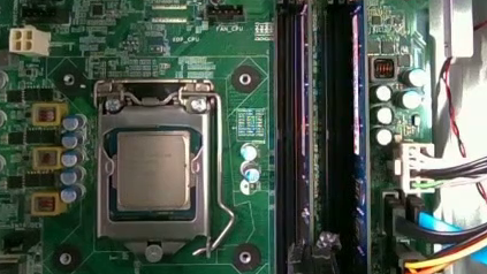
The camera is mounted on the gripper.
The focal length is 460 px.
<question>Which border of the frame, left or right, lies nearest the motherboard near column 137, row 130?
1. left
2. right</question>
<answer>1.</answer>
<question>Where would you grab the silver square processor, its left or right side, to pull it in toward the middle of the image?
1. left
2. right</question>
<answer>2.</answer>
